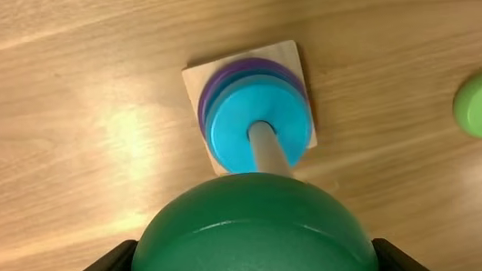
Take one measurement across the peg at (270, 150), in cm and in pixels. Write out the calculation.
Physical span ≈ 1.3 cm
Opposite edges: (255, 157), (280, 147)
Span in pixels = √((280 - 255)² + (157 - 147)²) = 27 px
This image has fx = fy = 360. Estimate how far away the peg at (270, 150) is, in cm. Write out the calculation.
Distance from the camera = focal length · physical span / span in pixels = 360 · 1.3 / 27 = 17.3 cm
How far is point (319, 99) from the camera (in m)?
0.285
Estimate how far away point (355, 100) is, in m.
0.288
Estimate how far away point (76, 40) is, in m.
0.255
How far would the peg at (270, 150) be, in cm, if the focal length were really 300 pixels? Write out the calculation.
Distance from the camera = focal length · physical span / span in pixels = 300 · 1.3 / 27 = 14.4 cm
